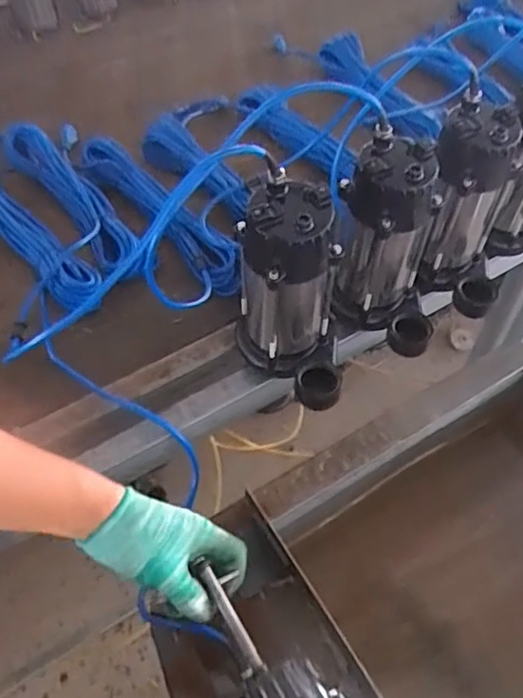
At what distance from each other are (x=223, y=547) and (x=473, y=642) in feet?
1.338

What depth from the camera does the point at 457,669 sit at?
0.741 m

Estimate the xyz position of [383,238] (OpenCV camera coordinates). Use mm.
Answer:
(133, -119, 648)

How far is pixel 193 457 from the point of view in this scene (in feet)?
2.367

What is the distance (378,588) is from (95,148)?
73.4cm

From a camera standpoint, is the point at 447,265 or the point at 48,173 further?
the point at 48,173

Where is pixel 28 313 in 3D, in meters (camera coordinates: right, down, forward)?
(-0.284, -0.043, 0.756)

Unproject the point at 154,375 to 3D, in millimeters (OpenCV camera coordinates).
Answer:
(-131, 33, 749)

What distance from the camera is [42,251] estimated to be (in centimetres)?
81.6

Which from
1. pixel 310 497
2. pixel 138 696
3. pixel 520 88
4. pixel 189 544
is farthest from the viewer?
pixel 138 696

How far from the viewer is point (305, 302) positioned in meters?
0.663

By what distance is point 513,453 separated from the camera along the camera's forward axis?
77.1 cm

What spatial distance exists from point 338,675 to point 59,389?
0.480 metres

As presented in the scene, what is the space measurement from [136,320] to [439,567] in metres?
0.511

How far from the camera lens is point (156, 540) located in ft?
1.684

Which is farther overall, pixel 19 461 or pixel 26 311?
pixel 26 311

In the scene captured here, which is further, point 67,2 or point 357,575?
point 67,2

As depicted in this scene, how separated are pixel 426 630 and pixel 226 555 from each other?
362 millimetres

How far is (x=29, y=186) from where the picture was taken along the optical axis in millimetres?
952

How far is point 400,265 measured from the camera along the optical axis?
728mm

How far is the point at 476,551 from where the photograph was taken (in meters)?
0.766

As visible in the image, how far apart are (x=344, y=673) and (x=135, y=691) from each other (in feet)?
2.957

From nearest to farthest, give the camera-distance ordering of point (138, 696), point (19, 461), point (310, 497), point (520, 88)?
point (19, 461), point (310, 497), point (520, 88), point (138, 696)
